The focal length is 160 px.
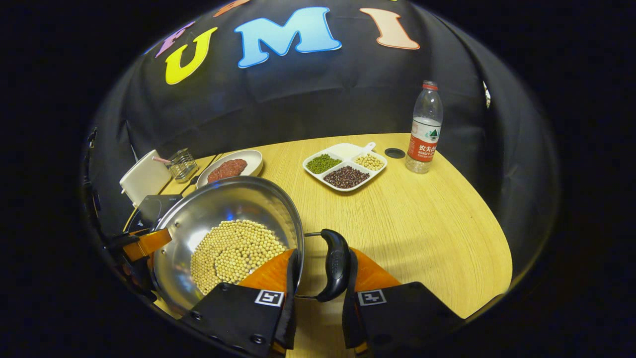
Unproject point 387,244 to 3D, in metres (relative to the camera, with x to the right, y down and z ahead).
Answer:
(0.098, 0.099, 0.196)

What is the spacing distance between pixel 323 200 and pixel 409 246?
0.176 metres

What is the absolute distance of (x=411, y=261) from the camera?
16.3cm

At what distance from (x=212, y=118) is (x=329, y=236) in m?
0.686

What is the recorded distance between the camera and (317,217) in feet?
0.859

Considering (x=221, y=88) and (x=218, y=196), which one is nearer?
(x=218, y=196)

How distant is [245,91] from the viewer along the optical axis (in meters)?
0.440

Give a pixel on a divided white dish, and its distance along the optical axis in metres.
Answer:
(345,171), 0.340 metres

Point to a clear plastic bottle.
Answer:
[423,130]

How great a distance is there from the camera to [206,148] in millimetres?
582

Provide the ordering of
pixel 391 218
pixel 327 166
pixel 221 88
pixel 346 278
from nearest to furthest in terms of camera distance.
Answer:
pixel 346 278 < pixel 391 218 < pixel 327 166 < pixel 221 88

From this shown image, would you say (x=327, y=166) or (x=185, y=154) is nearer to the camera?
(x=327, y=166)

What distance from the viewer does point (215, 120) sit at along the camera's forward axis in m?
0.510

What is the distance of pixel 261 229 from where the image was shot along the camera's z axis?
0.719 ft

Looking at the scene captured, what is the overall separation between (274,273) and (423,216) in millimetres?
242

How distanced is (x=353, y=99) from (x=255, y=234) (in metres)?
0.526

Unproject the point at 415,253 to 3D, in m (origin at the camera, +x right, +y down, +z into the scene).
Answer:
(0.134, 0.112, 0.171)

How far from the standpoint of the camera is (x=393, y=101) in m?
0.454

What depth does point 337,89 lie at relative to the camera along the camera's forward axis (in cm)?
44.5
